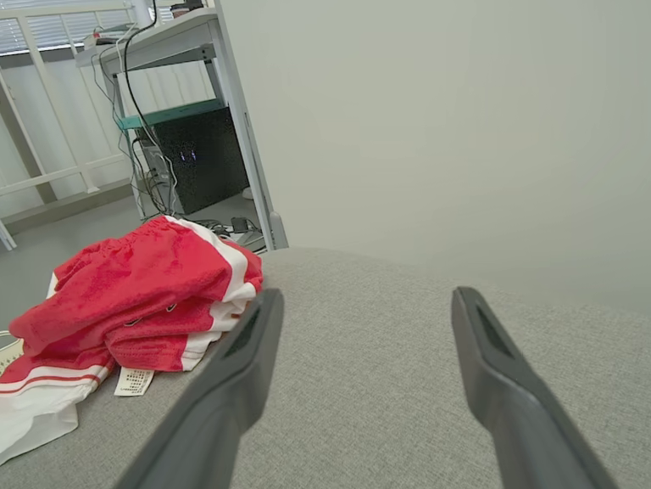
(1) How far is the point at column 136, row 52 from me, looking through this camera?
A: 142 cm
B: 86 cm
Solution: A
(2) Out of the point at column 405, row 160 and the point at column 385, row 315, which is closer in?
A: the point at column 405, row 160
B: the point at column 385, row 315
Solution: B
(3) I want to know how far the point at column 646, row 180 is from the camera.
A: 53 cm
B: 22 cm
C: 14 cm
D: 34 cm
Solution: A
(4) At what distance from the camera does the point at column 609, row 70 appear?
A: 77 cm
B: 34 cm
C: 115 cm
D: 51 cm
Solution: D
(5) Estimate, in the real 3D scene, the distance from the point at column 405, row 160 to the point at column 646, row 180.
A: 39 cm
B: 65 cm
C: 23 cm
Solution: A
